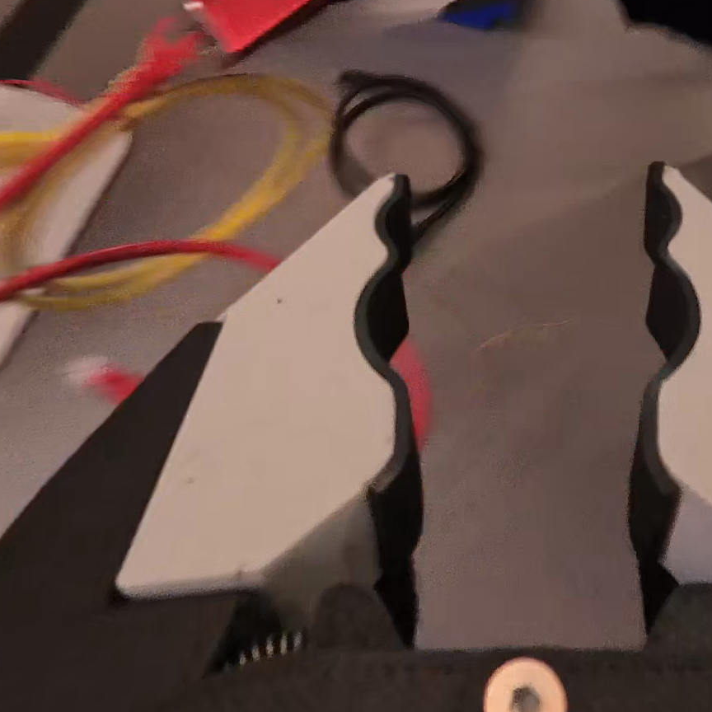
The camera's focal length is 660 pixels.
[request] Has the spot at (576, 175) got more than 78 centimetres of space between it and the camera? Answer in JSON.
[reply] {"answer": false}
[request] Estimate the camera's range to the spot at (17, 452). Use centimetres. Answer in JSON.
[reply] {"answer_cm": 51.0}
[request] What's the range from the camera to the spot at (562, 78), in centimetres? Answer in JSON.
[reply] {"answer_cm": 52.1}
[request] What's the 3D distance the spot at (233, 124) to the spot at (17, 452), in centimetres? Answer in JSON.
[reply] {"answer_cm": 27.0}
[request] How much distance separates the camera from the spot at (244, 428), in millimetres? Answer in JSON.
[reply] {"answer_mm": 84}
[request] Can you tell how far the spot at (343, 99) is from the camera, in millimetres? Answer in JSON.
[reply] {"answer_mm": 547}
